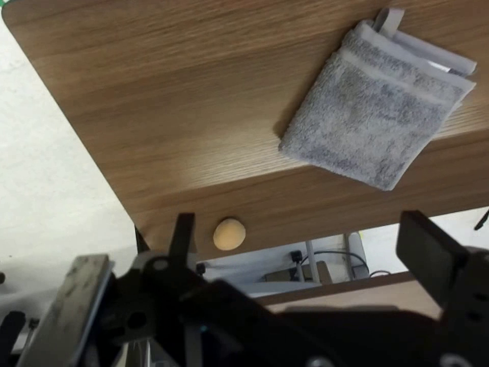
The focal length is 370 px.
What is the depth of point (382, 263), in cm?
190.3
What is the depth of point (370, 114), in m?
0.432
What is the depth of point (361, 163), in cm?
48.2
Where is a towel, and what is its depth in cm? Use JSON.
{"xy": [391, 87], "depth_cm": 40.7}
